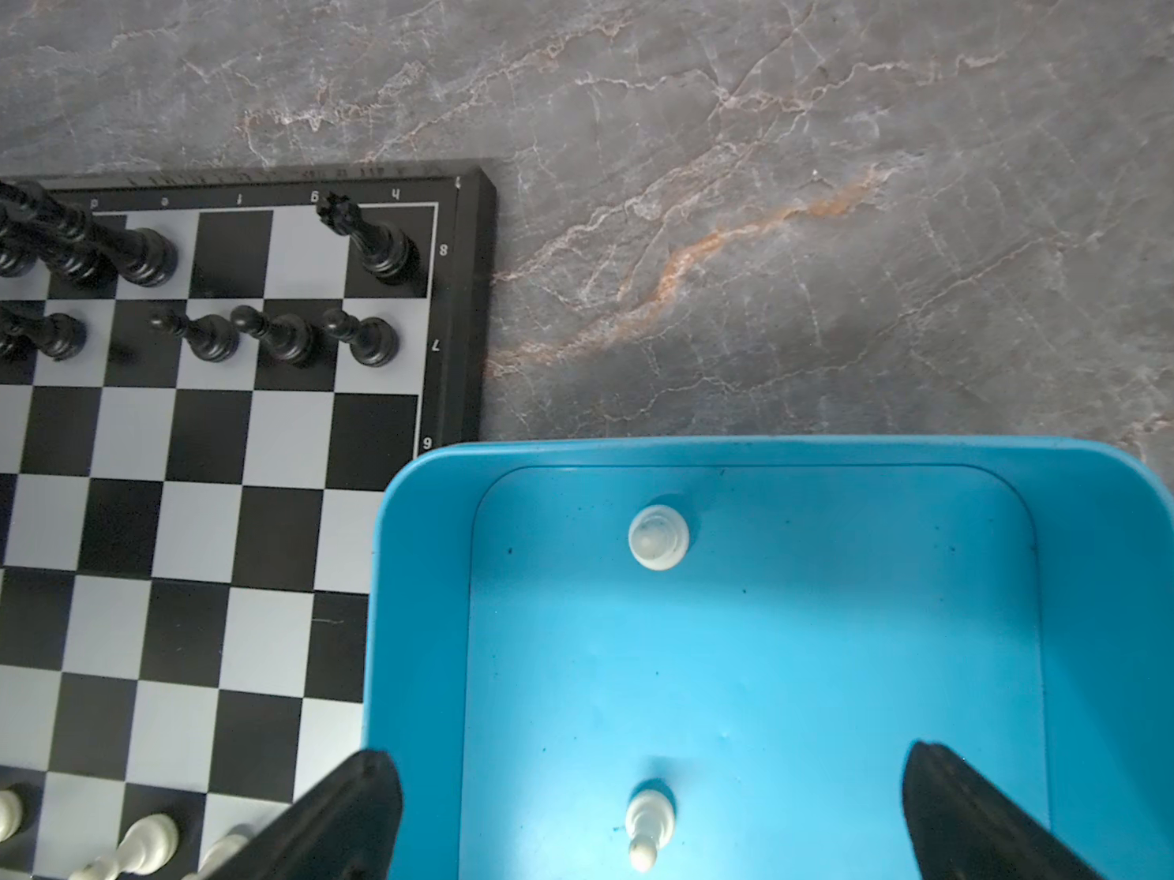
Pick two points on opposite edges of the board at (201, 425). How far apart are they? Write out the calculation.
True size: about 22.2 cm
Edges: (201, 182), (201, 851)
Size in the image = 851 - 182 = 669 px
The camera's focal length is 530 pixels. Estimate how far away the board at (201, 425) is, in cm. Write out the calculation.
Depth = focal length * true size / size in the image = 530 * 22.2 / 669 = 17.6 cm
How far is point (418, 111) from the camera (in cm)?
21.0
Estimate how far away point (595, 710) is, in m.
0.176
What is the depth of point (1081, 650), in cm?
14.2
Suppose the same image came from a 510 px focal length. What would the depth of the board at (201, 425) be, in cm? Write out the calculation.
Depth = focal length * true size / size in the image = 510 * 22.2 / 669 = 16.9 cm
